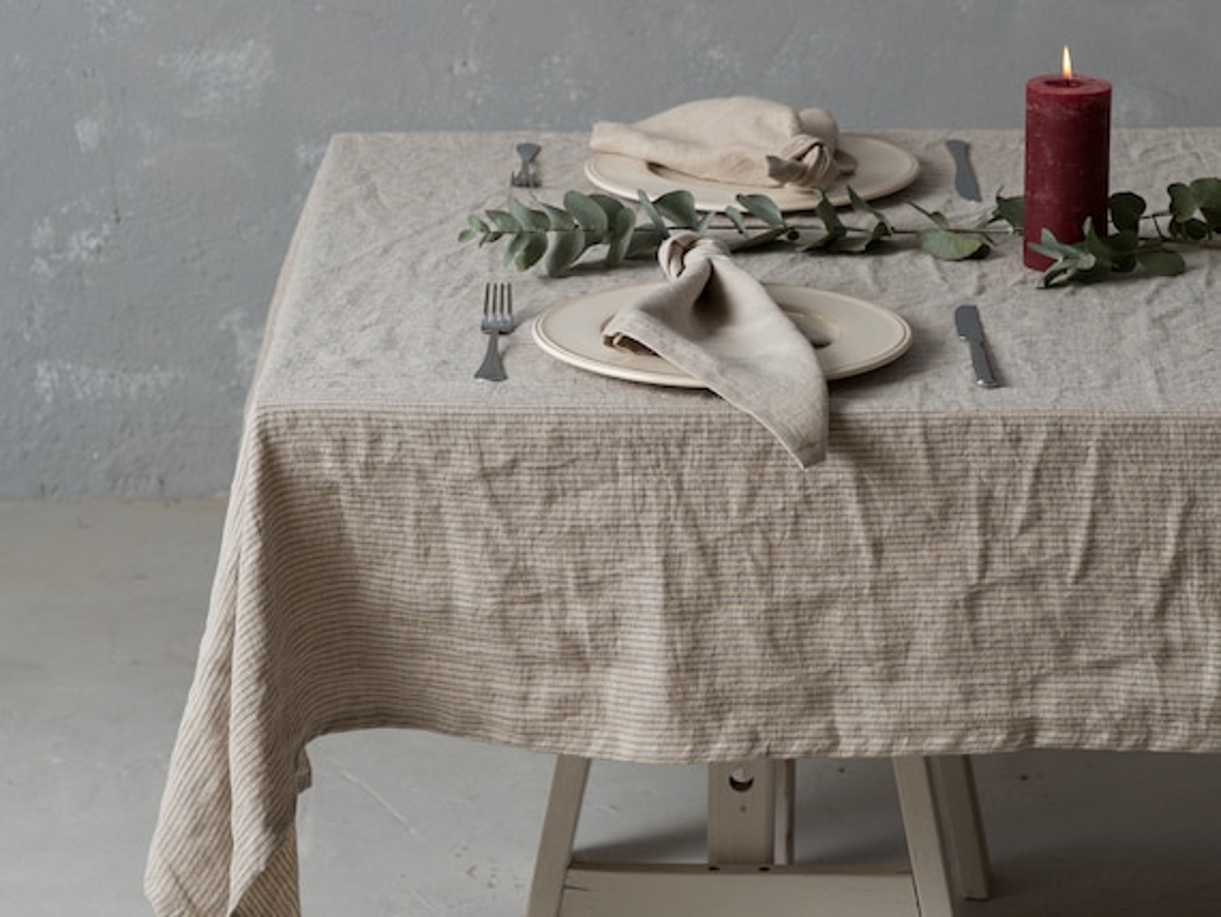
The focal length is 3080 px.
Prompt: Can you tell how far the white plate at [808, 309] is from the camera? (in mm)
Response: Its depth is about 2353 mm.

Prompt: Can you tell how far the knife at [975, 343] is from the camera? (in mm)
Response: Its depth is about 2275 mm.

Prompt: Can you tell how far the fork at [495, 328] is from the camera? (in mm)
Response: Its depth is about 2333 mm.

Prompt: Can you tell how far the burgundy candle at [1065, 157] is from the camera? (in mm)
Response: Its depth is about 2418 mm.

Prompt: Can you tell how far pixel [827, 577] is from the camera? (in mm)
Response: Its depth is about 2179 mm.

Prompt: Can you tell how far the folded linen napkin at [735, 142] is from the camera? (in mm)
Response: Its depth is about 2741 mm.

